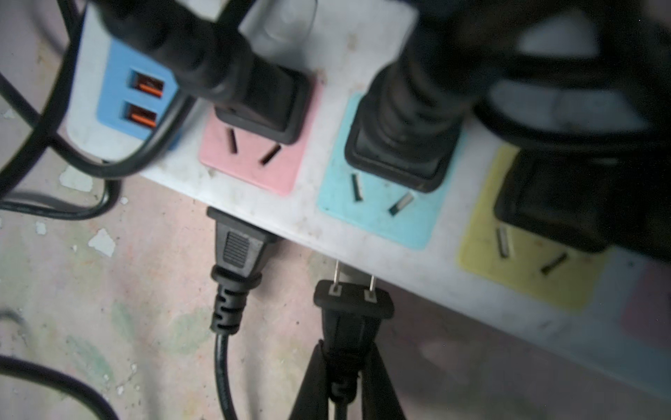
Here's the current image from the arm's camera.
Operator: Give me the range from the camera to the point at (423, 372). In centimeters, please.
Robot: 9.9cm
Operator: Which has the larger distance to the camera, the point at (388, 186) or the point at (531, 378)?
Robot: The point at (531, 378)
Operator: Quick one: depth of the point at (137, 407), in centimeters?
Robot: 12.4cm
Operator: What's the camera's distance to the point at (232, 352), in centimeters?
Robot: 11.3cm
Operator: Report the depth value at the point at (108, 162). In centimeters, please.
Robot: 7.9cm
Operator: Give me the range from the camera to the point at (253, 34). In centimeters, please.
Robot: 6.9cm
